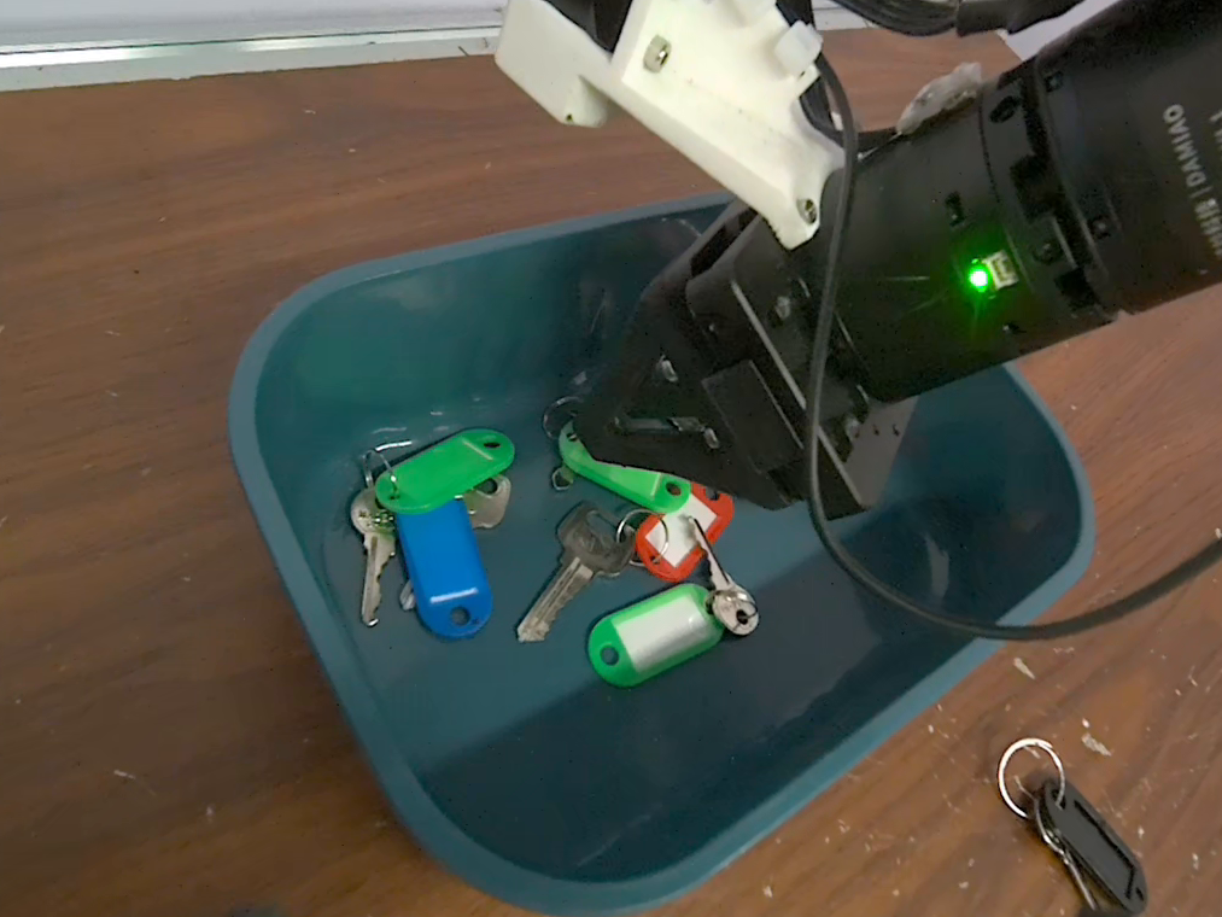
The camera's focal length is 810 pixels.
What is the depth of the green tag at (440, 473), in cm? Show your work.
True size ≈ 4.6 cm
Endpoints: (381, 505), (507, 438)
Size in the image = √((507 − 381)² + (505 − 438)²) = 143 px
Depth = focal length × true size / size in the image = 810 × 4.6 / 143 = 26.1 cm
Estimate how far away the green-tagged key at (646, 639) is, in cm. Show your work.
True size ≈ 4.1 cm
Endpoints: (592, 663), (709, 613)
Size in the image = √((709 − 592)² + (663 − 613)²) = 127 px
Depth = focal length × true size / size in the image = 810 × 4.1 / 127 = 26.1 cm
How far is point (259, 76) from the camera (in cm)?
34.1
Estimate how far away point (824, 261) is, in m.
0.185
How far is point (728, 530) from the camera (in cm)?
29.9
